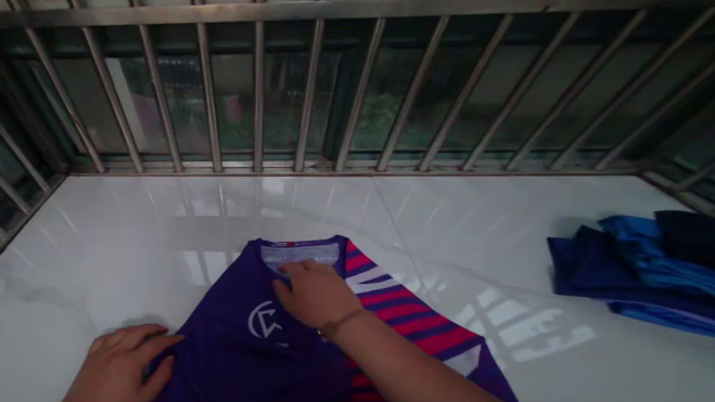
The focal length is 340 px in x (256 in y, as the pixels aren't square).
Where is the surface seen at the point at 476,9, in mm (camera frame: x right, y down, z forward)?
(166, -396, 659)

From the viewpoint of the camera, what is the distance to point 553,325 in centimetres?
141.6

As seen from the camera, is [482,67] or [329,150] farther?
[329,150]

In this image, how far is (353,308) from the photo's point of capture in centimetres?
42.8

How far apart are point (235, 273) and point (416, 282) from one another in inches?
12.06

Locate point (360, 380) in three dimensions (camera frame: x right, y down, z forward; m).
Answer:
(0.004, 0.307, 0.441)

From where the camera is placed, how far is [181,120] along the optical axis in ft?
14.304

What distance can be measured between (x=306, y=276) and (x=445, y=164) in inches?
24.82

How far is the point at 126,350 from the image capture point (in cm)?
34.3

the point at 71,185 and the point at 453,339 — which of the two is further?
the point at 71,185

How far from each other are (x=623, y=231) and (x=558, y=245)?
94 millimetres

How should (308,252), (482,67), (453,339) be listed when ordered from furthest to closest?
(482,67)
(308,252)
(453,339)

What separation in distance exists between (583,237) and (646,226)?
0.086 m

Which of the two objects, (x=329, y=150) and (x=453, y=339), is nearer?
(x=453, y=339)

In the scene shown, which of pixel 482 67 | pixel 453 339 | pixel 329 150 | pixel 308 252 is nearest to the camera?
pixel 453 339

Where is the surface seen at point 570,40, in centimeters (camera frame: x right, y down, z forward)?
(33.0, -35.5, 75.9)

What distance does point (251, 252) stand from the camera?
58.7 centimetres

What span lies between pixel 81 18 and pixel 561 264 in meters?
0.978

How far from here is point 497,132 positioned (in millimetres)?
934

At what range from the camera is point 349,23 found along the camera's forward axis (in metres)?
0.670

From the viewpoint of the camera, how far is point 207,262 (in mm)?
1101

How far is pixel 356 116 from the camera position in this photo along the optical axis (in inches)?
31.09

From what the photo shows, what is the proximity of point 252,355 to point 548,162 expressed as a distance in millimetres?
951
